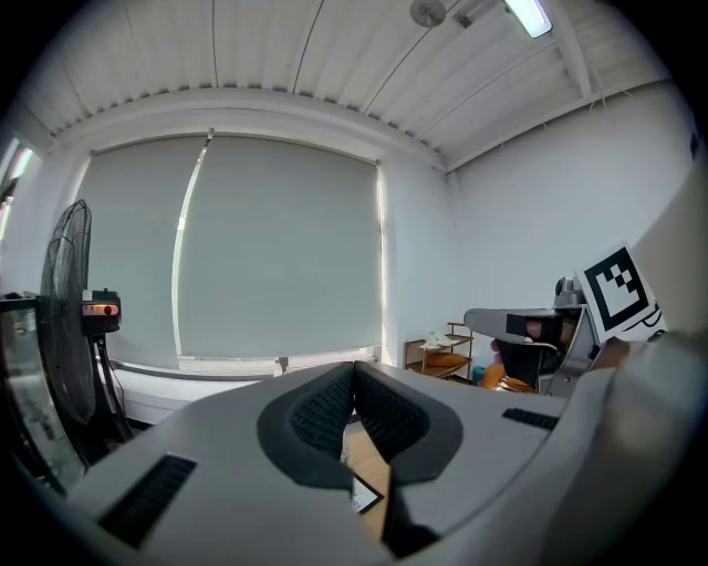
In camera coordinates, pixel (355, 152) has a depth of 5.9 feet.
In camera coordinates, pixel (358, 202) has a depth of 5.9 feet.
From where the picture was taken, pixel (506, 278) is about 5.5 feet away.
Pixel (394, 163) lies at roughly 5.9 feet from the camera.
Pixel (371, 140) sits 5.5 feet from the camera.
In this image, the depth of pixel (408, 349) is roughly 5.3 feet.
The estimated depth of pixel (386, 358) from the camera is 5.6 feet.
